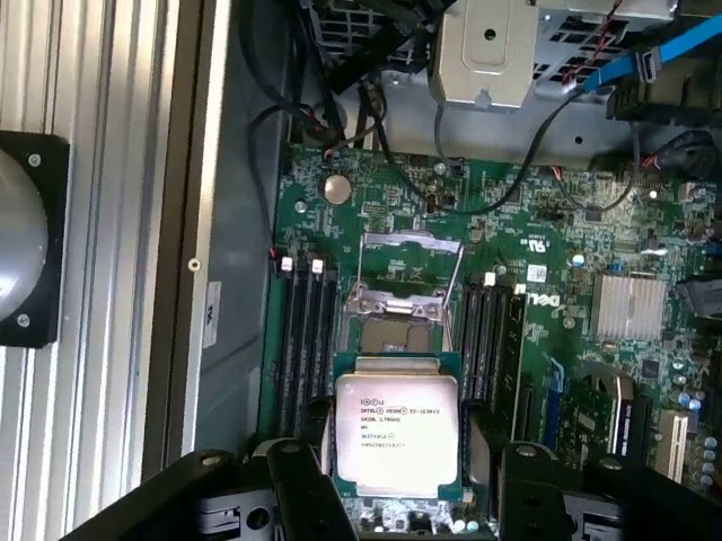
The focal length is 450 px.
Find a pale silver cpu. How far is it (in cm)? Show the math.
Position in the image: (397, 417)
Endpoints: (397, 367), (397, 496)
Size in pixels = 496 - 367 = 129 px
Real size ≈ 4.1 cm
Depth = focal length × real size / size in pixels = 450 × 4.1 / 129 = 14.3 cm
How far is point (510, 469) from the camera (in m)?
0.094
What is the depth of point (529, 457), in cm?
10.0
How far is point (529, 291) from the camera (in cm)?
31.1
